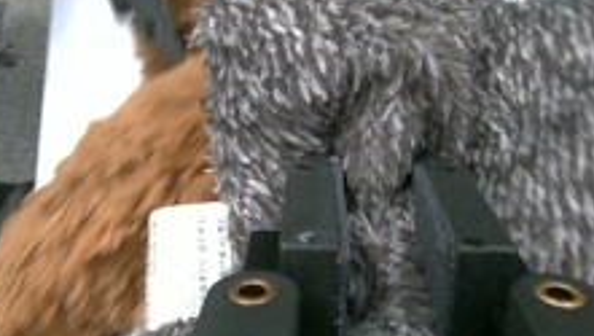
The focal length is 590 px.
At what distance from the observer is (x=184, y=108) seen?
154 mm

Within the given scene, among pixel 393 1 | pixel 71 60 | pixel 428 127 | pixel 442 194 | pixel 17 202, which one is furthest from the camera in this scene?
pixel 17 202

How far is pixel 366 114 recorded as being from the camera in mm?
108

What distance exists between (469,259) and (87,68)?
28.1 centimetres

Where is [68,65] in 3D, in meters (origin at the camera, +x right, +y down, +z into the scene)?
(-0.123, -0.055, 0.316)

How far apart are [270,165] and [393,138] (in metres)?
0.024

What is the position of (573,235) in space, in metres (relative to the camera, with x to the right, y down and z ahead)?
(0.048, 0.012, 0.100)

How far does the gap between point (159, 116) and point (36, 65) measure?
50.14 inches

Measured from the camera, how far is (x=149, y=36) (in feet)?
0.525

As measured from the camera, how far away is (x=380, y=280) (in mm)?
93

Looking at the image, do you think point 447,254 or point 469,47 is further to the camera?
point 469,47

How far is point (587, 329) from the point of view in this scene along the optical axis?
6.3cm

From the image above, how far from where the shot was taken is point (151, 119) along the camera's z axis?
0.154 meters

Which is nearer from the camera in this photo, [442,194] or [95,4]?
[442,194]

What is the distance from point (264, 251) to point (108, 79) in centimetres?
24.7

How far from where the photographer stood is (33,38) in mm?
1340

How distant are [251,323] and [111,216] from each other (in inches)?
3.60

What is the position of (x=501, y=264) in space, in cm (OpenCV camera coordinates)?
(2.6, 1.2, 7.4)

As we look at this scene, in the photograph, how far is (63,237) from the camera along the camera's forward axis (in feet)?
0.498

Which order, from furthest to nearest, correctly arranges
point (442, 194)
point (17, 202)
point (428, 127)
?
point (17, 202) > point (428, 127) > point (442, 194)

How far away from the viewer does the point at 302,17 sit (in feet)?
0.387

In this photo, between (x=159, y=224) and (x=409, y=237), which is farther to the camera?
(x=159, y=224)

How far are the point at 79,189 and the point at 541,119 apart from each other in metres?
0.115
